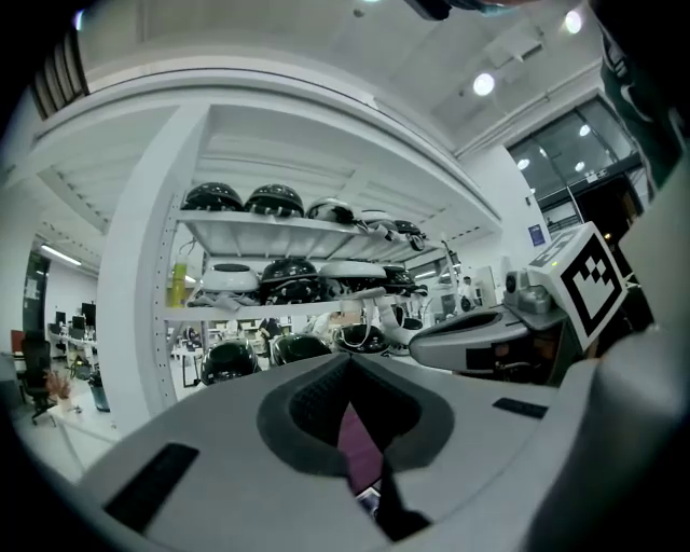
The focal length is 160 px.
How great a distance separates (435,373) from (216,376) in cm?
88.4

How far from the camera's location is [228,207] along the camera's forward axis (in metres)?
0.61

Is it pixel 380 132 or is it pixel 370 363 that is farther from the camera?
pixel 380 132

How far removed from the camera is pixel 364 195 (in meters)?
2.16

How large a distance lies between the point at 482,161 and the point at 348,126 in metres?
4.71

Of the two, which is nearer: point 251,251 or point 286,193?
point 286,193

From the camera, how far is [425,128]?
295.5 centimetres

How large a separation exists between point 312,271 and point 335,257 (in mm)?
650

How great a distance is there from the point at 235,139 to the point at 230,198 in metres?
1.02

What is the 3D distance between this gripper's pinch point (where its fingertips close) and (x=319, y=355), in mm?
775

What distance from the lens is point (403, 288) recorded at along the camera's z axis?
0.97 metres

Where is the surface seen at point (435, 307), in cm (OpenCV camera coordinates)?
(278.8, 109.8, 474.8)

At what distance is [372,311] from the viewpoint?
81.0 centimetres

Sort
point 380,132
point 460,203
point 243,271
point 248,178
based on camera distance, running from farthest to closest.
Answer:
point 460,203 > point 248,178 > point 380,132 > point 243,271

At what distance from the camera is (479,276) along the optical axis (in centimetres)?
337.9

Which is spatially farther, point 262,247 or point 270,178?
point 270,178

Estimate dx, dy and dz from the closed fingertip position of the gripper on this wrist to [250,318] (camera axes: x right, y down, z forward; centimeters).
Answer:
(-38.4, 12.5, 46.4)

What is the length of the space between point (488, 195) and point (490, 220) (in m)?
1.40

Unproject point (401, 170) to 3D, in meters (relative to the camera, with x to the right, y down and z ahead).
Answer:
(0.540, -1.013, 1.416)

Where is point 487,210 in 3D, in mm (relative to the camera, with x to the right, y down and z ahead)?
(2834, -1258, 2563)

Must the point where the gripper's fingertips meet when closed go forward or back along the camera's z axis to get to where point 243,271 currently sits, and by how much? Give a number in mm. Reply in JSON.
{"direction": "forward", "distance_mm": 560}

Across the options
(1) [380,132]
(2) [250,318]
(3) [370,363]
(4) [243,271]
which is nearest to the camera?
(3) [370,363]

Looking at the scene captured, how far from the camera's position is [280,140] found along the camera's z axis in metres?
0.96

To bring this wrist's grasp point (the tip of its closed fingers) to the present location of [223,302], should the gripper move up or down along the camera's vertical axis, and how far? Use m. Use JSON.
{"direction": "down", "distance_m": 0.056}

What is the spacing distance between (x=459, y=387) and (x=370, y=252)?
1404mm

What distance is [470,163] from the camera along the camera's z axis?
3452mm

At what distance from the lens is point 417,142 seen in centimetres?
134.5
